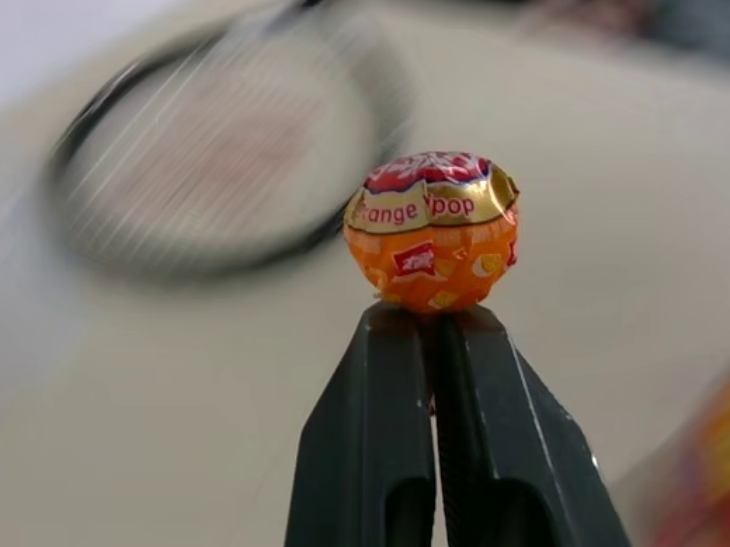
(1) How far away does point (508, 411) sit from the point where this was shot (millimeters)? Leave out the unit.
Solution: 65
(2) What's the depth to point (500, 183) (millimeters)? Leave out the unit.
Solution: 85
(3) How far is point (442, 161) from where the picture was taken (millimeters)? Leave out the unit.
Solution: 85
